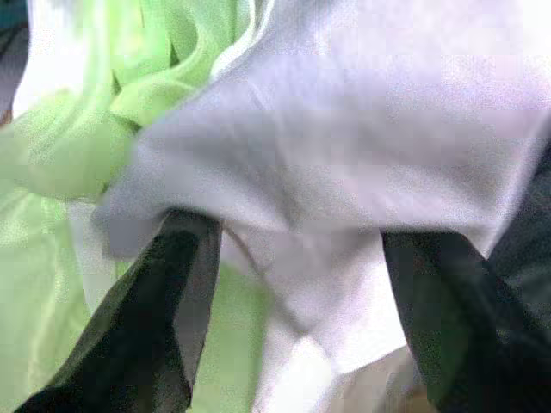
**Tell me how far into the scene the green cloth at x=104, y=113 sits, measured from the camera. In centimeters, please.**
14

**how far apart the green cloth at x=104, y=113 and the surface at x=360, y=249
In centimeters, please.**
11

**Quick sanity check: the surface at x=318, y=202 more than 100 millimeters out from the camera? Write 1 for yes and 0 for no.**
0

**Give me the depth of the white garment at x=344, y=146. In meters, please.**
0.06

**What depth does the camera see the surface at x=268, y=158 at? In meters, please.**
0.07

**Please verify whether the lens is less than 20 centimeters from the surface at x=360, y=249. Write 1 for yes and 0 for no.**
1

